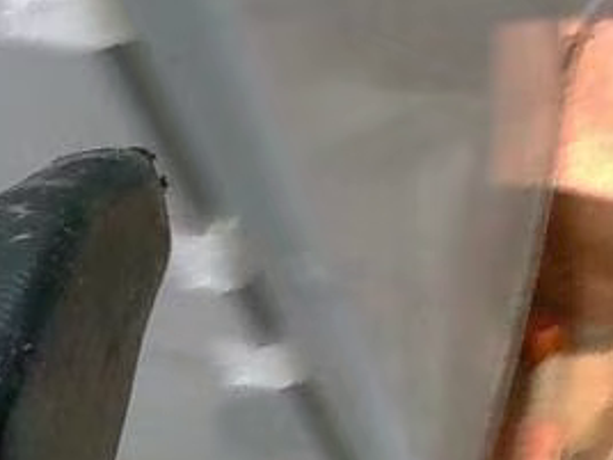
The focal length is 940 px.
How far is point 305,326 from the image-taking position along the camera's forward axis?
0.373 meters

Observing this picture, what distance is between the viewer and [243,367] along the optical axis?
415 millimetres

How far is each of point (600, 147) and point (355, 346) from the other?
456mm

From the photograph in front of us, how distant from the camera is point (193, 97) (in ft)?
0.931

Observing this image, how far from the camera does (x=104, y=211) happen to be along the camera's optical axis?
0.083 meters

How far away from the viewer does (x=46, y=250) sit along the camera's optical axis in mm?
73

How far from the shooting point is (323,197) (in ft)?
1.122

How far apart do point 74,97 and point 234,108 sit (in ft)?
0.177

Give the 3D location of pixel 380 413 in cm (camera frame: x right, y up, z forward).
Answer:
(3.4, -8.3, 43.3)

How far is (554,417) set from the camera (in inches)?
32.45

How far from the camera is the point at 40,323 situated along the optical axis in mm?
67

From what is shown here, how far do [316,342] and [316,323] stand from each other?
14mm

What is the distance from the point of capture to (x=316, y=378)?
41.0 cm

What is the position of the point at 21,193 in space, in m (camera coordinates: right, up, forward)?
(-0.025, 0.003, 0.082)

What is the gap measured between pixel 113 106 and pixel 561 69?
1.936ft

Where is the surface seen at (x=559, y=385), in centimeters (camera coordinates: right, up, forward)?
(22.7, -13.9, 84.3)
